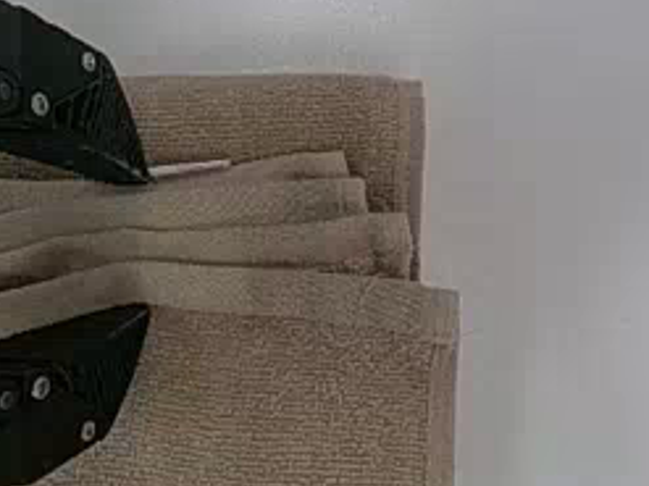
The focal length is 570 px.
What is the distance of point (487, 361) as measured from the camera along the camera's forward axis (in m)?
0.236

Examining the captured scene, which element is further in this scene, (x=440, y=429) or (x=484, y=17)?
(x=484, y=17)

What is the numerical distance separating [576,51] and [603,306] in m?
0.113

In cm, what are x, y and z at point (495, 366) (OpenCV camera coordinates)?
(7.1, 5.1, 23.5)

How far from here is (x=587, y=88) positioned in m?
0.247

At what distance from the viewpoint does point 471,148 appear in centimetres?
24.3

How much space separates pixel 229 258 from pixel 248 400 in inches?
2.02

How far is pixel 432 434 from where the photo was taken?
0.198 meters

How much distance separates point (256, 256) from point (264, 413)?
56 millimetres

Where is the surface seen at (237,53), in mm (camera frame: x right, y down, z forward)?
(-37, -82, 249)

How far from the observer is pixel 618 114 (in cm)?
24.7

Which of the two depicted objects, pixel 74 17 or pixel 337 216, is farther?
pixel 74 17

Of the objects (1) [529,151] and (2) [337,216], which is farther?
(1) [529,151]

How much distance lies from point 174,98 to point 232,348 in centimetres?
9.4

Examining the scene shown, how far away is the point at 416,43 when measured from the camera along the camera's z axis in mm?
247

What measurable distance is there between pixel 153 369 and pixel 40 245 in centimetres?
5.8

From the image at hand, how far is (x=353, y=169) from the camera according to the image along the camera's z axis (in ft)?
0.678

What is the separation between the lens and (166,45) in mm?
249

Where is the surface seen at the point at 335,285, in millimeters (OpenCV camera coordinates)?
(4, 14, 196)

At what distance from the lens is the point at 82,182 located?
20.5 centimetres

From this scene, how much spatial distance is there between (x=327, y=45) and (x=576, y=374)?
0.577 feet
